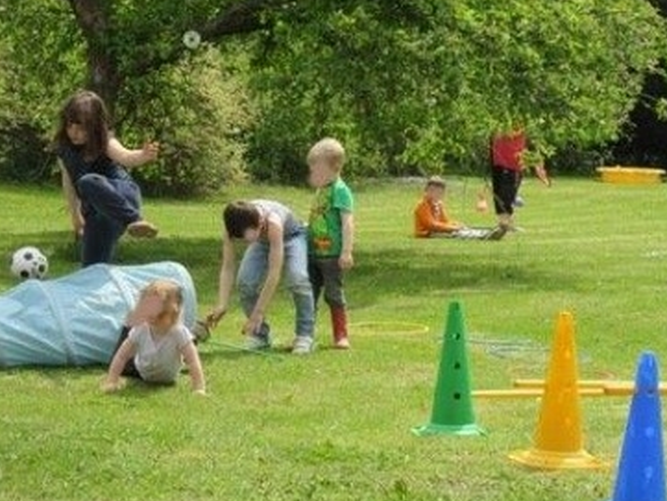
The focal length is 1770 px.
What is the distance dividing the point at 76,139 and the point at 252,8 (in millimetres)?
8505

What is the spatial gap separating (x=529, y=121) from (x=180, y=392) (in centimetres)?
1027

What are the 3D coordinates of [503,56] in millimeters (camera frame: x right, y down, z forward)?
(1828, -2087, 18938)

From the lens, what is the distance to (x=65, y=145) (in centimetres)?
1190

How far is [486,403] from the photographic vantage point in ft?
33.7

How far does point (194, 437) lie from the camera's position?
857 cm

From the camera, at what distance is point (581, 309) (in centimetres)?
1555

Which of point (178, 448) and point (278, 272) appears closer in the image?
point (178, 448)

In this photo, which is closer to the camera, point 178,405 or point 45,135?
point 178,405

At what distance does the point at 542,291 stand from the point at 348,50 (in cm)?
360

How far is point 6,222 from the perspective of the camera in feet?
84.8

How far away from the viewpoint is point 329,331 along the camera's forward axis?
45.4ft

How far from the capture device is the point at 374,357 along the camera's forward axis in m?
12.1

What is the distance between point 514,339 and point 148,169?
17.5 m

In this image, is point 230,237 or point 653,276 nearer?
point 230,237

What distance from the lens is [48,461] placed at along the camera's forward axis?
777 centimetres

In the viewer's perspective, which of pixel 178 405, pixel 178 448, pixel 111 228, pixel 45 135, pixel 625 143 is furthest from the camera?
pixel 625 143

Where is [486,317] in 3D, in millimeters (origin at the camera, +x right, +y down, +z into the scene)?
(1324, 575, 15231)

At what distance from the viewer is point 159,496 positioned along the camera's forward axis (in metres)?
7.23

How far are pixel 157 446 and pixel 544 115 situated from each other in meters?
12.0

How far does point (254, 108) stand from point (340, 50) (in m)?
15.4

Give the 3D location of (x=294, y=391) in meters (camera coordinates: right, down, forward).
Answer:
(-0.23, 0.84, 10.59)

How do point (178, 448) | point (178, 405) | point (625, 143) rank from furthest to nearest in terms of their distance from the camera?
point (625, 143) → point (178, 405) → point (178, 448)
